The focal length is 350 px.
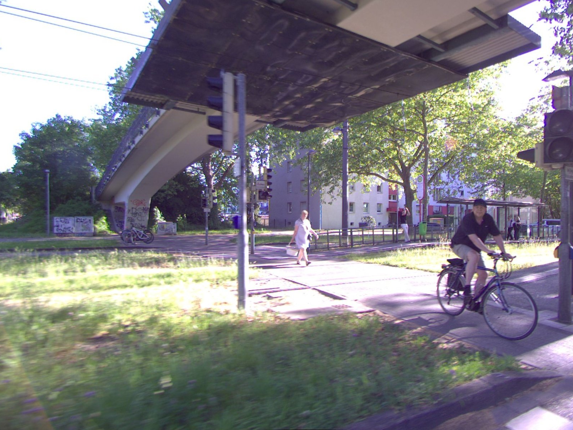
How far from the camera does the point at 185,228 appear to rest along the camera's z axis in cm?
3205

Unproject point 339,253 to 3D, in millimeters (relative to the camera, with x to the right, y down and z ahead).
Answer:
(2142, 1509, 14073)

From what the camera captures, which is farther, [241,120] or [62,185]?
[62,185]

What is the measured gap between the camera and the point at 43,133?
34915 millimetres

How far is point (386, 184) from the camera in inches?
1939

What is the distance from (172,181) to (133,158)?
51.6 feet

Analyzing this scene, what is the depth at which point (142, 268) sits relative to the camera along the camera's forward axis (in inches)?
340

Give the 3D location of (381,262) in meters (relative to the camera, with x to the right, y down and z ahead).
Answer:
(3.06, 1.45, 11.09)

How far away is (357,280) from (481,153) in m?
39.9

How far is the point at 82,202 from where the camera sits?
107 ft

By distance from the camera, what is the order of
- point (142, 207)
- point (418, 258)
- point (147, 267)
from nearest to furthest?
point (147, 267) < point (418, 258) < point (142, 207)

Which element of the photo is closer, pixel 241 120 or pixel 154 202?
pixel 241 120

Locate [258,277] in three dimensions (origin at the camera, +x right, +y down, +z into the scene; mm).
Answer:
(-661, 1423, 8386)

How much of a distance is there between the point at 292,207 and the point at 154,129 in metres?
31.9

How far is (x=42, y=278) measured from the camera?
743cm

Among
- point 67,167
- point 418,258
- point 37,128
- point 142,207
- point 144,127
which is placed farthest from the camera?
point 67,167

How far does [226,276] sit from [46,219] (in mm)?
27219

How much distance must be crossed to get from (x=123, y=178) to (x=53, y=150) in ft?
35.8

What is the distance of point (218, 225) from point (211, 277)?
92.9ft

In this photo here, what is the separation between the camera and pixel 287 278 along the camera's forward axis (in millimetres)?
8197

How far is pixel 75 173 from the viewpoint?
36358mm

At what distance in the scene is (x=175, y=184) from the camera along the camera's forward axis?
3836cm

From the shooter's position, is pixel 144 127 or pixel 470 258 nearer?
pixel 470 258
